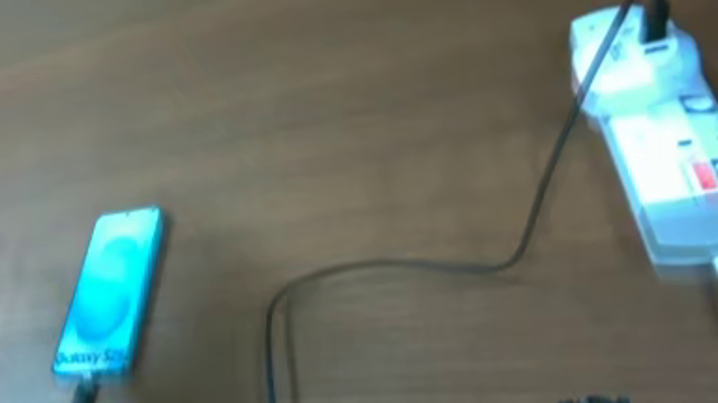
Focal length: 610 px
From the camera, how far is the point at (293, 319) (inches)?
17 inches.
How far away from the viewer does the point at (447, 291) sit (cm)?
41 centimeters.
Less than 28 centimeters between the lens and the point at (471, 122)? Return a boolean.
False
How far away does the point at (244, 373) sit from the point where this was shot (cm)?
41 centimeters.
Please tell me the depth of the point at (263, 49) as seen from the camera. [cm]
61 centimeters.
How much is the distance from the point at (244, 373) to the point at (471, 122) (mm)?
255 millimeters.
